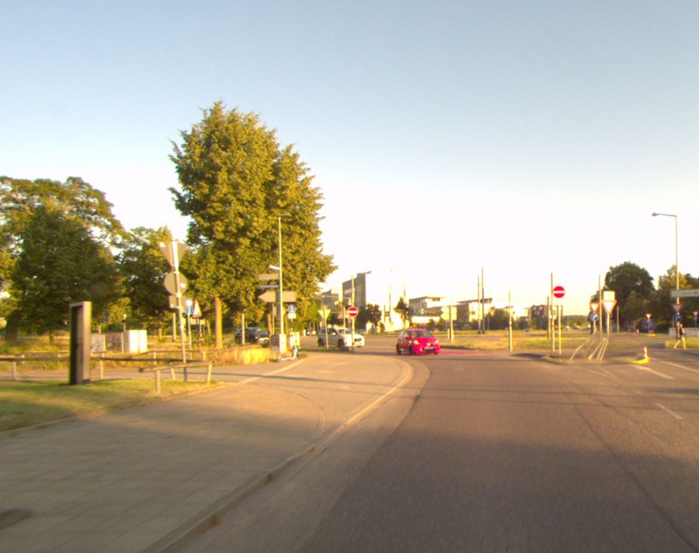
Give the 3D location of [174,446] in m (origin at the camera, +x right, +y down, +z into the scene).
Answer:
(-2.26, 2.37, 7.41)

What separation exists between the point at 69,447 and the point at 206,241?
20.5m

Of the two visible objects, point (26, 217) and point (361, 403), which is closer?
point (361, 403)

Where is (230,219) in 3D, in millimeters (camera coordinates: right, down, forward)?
(-4803, -2423, 24623)

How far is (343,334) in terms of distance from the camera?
3833cm

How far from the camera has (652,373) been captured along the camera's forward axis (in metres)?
13.7

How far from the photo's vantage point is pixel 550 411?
818 centimetres

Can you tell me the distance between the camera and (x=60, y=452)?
7387 mm

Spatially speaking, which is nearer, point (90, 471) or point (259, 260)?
point (90, 471)

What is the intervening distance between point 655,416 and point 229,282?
69.7 ft

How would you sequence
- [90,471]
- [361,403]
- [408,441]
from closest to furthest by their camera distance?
[90,471] → [408,441] → [361,403]

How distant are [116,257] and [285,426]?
45788 millimetres

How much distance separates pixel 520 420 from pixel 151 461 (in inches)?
209

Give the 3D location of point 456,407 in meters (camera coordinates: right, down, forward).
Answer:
(2.14, 2.59, 9.31)

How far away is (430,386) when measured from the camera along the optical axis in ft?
43.3

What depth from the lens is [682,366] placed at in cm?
1552

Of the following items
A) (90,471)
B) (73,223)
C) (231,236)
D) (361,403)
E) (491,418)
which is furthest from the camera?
(73,223)

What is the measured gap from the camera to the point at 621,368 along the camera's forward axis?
1557 centimetres

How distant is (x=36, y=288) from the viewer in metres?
37.5

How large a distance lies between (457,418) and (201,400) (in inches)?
241

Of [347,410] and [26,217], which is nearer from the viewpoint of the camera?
[347,410]

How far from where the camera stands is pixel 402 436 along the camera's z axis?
7.24 meters

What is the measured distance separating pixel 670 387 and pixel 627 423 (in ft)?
16.4
